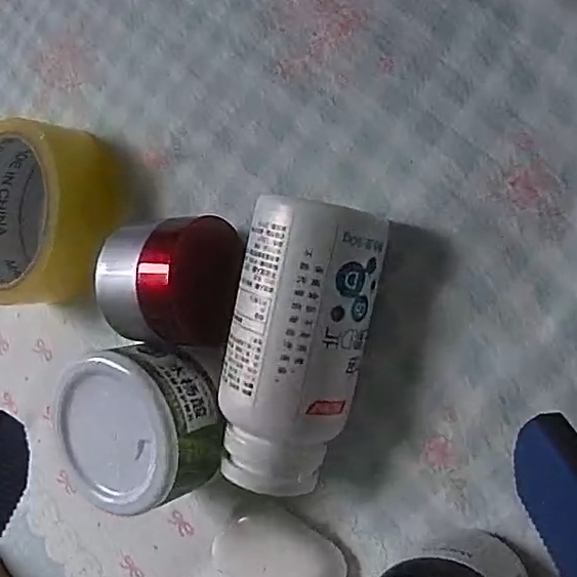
How must the white plastic bottle located at [314, 260] translate in the camera frame (left/right, up/down, forward/back) to arrive where the smooth white cap located at [268, 551] is? Answer in centimeters. Positive means right and down and forward. Return JSON.
Answer:
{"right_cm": -1.5, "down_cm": 12.0, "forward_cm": 3.3}
Can you confirm whether the white plastic bottle is wider than 3 centimeters? Return JSON.
Answer:
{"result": true}
